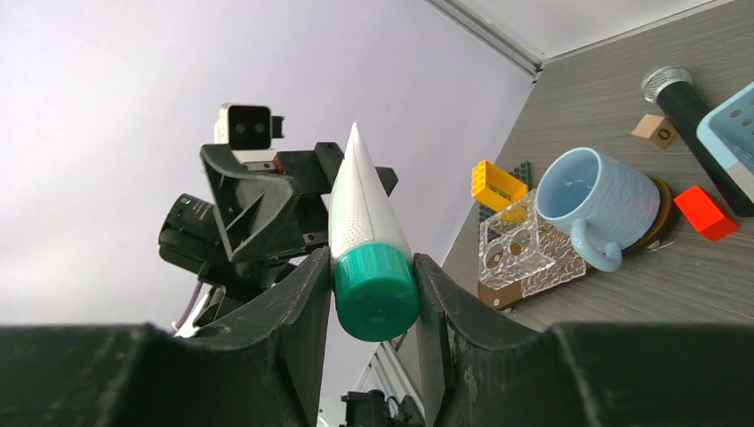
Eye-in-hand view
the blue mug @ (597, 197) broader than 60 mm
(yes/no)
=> Yes.
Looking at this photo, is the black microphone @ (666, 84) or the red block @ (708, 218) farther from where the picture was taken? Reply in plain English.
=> It's the black microphone.
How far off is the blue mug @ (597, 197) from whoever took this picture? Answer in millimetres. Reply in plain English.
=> That's 390 mm.
